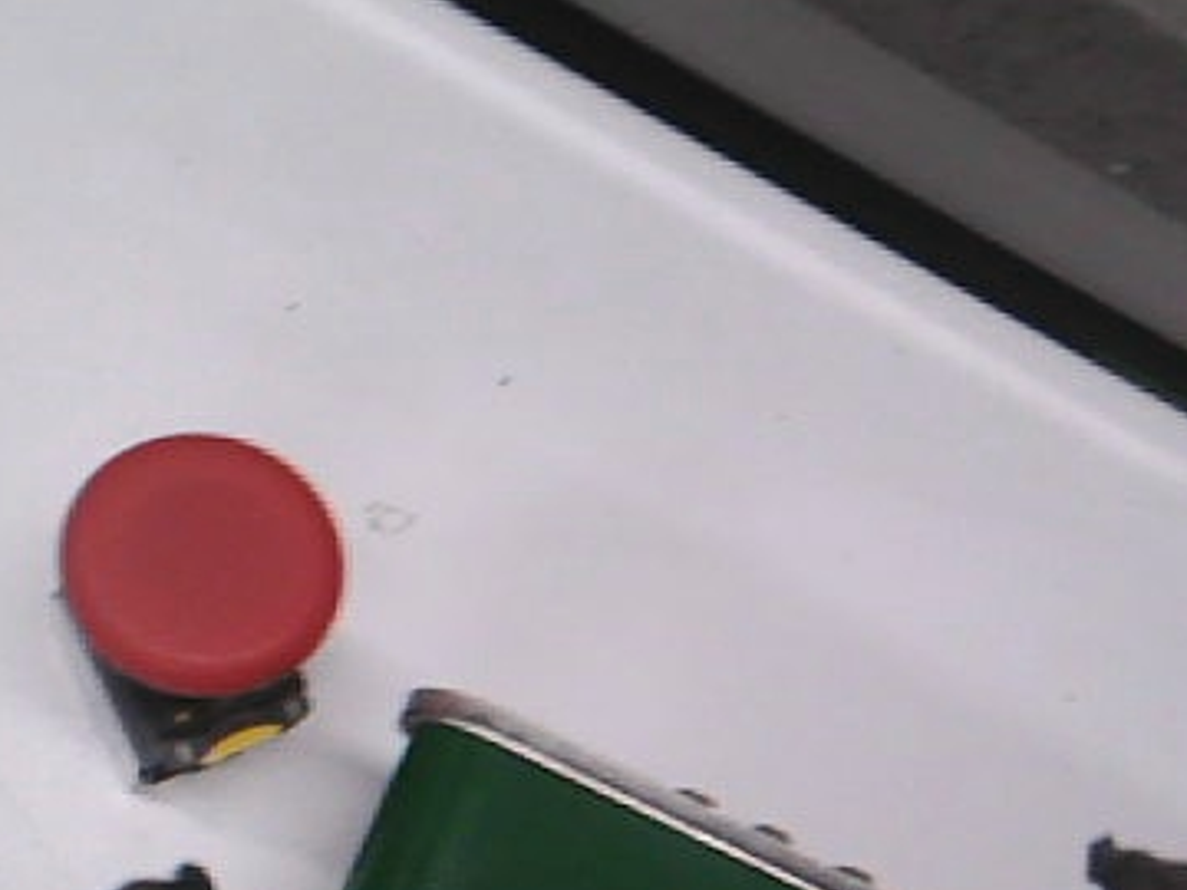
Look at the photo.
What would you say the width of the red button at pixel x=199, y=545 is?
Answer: About 3.7 centimeters
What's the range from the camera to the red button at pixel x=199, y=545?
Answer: About 22.6 centimeters
